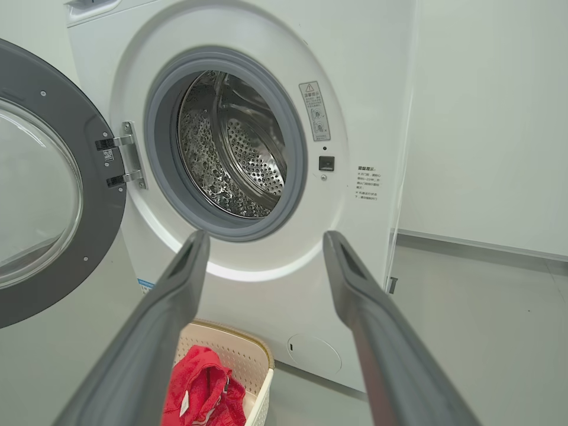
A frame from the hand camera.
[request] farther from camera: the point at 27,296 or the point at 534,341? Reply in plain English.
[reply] I think the point at 534,341.
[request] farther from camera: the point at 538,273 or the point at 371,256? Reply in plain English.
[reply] I think the point at 538,273.
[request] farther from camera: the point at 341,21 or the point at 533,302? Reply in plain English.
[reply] I think the point at 533,302.
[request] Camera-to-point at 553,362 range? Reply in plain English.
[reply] Somewhere near 64.9 centimeters.
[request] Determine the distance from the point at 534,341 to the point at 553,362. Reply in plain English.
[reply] I'd say 6.2 centimeters.
